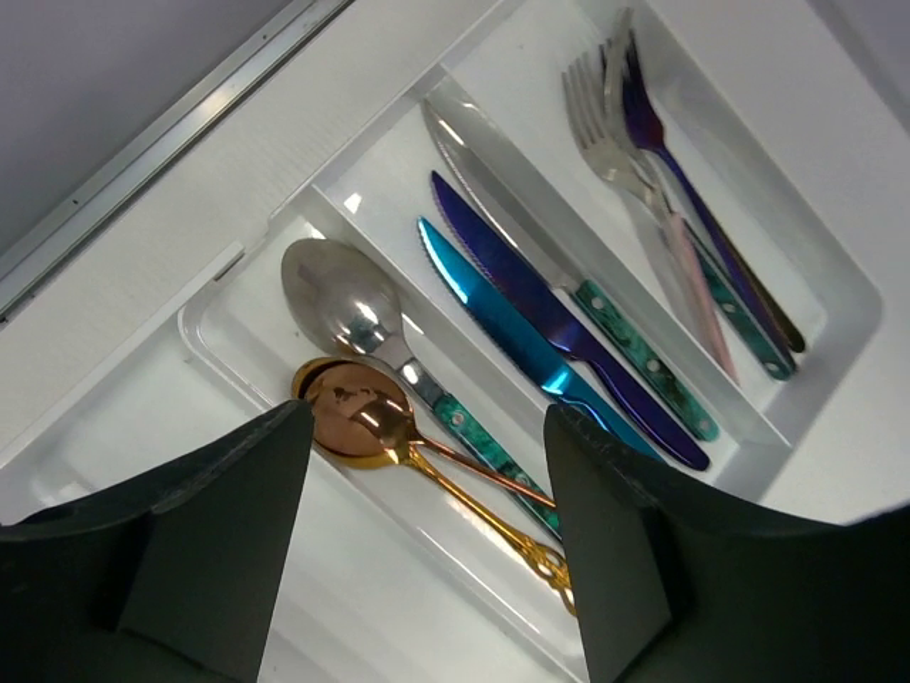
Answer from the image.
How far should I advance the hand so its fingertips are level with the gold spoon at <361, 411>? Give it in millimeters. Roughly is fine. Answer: 47 mm.
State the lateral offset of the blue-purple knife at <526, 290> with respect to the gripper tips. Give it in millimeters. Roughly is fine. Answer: Right 43 mm.
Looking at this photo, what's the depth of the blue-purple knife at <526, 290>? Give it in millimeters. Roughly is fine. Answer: 276 mm.
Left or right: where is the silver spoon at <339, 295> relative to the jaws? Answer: Left.
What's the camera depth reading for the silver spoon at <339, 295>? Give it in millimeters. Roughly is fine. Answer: 249 mm.
